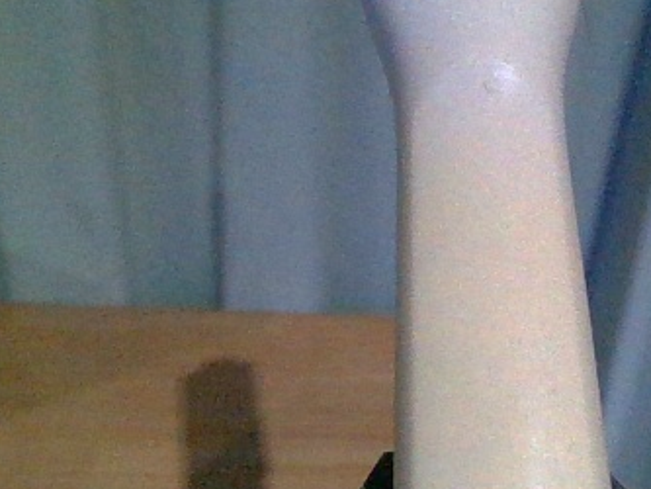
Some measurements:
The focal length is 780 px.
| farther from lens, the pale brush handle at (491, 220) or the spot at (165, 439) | the spot at (165, 439) |
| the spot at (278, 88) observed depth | 67 cm |
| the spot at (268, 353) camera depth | 68 cm |
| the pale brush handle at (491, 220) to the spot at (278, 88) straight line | 60 cm |
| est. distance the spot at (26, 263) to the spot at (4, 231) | 3 cm |
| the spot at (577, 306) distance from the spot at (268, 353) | 61 cm |
